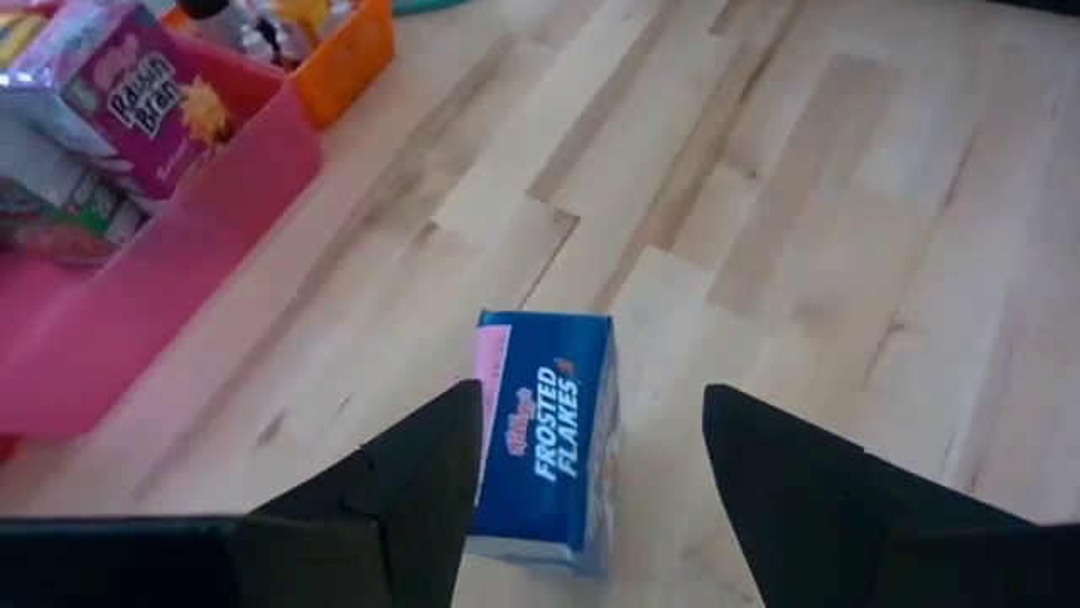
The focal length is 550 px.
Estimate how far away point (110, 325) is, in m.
0.296
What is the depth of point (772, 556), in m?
0.081
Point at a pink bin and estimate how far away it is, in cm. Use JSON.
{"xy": [91, 320], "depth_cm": 28.4}
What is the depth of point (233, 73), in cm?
36.2
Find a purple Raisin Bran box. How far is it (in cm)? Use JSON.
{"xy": [103, 76], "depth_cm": 28.1}
